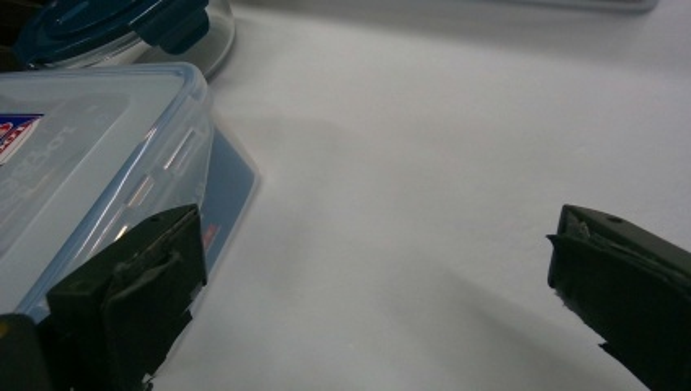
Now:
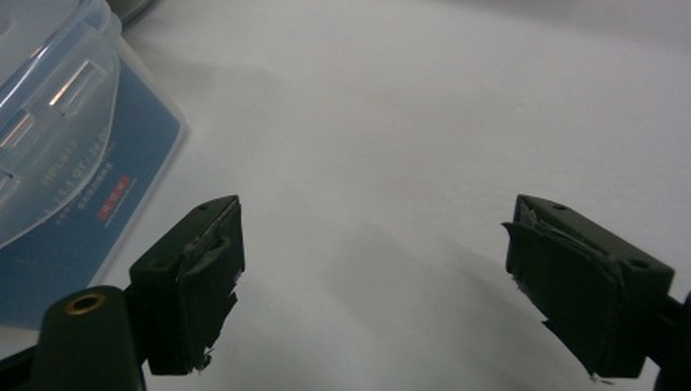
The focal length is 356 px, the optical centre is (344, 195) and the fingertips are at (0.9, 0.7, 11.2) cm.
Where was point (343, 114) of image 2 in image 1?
[403, 158]
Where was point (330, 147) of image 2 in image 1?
[392, 189]
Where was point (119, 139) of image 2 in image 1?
[209, 192]
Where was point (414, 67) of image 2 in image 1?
[472, 111]
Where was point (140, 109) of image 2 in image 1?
[226, 165]
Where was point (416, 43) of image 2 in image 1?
[471, 88]
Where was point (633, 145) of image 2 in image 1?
out of view
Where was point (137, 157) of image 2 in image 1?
[222, 207]
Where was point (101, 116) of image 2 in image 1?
[199, 174]
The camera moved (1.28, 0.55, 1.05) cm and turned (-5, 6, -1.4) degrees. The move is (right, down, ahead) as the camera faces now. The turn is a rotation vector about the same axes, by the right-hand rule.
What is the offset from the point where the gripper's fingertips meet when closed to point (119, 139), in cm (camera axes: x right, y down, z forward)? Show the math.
Same point in image 1: (209, 192)
Lens distortion: small
Without the rotation = (209, 192) rotated by (5, -6, 1.4) degrees = (164, 156)
Shift in x = 164 - 119 = 45 px
Pixels from centre = 164 - 344 = -180 px
Depth = (focal length * move right - pixels from centre * move ahead) / shift = (356 * 1.28 - (-180) * 1.05) / 45 = (455.68 - (-189)) / 45 = 644.68 / 45 = 14.3 cm
Right of the camera = (x - centre x) * depth / focal length = (119 - 344) * 14.3 / 356 = -9.0 cm
Down from the camera = (y - centre y) * depth / focal length = (139 - 195) * 14.3 / 356 = -2.2 cm
Offset = (right, down, depth) - fingertips = (-9.0, -2.2, 14.3) - (0.9, 0.7, 11.2) = (-9.9, -2.9, 3.1) cm
Between the fingers? no
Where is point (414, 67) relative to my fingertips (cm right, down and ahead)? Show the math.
Same point in image 1: (472, 111)
Lens distortion: small
Without the rotation = (472, 111) rotated by (5, -6, 1.4) degrees = (436, 83)
Shift in x = 436 - 414 = 22 px
Pixels from centre = 436 - 344 = 92 px
Depth = (focal length * move right - pixels from centre * move ahead) / shift = (356 * 1.28 - 92 * 1.05) / 22 = (455.68 - 96.6) / 22 = 359.08 / 22 = 16.3 cm
Right of the camera = (x - centre x) * depth / focal length = (414 - 344) * 16.3 / 356 = 3.2 cm
Down from the camera = (y - centre y) * depth / focal length = (67 - 195) * 16.3 / 356 = -5.9 cm
Offset = (right, down, depth) - fingertips = (3.2, -5.9, 16.3) - (0.9, 0.7, 11.2) = (2.3, -6.6, 5.1) cm
Between the fingers? no
